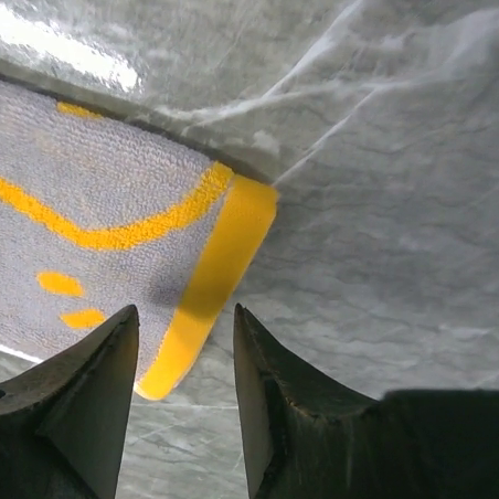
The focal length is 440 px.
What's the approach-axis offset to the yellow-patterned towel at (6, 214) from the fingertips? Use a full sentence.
The forward offset of the yellow-patterned towel from the gripper's fingertips along the approach axis is 0.033 m.
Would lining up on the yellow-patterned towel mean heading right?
nope
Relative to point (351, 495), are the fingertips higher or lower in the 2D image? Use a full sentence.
The fingertips are higher in the 2D image.
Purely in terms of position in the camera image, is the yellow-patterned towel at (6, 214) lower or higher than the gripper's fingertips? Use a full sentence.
The yellow-patterned towel at (6, 214) is higher in the camera image.
